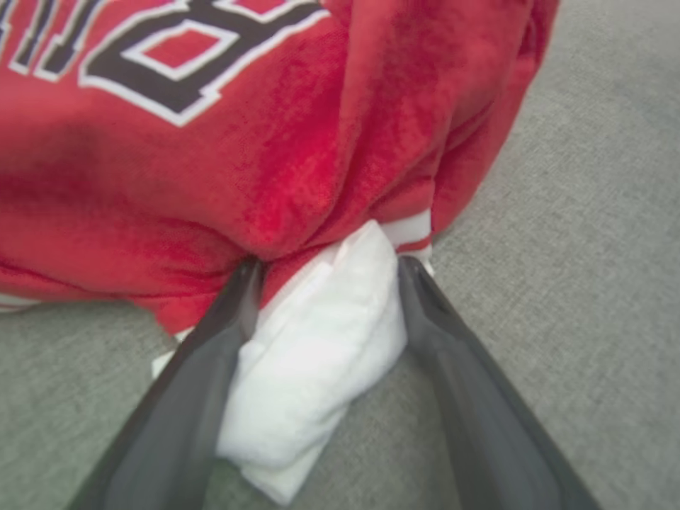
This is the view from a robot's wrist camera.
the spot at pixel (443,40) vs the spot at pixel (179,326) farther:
the spot at pixel (179,326)
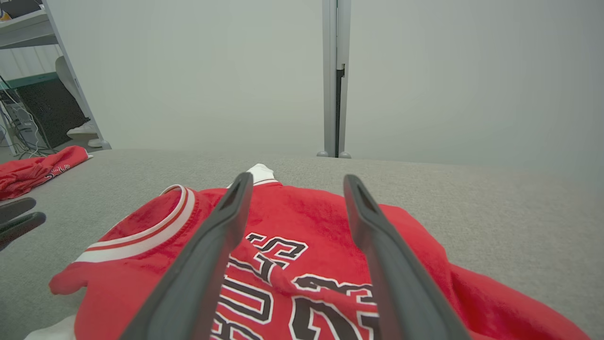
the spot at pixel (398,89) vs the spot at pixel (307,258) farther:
the spot at pixel (398,89)
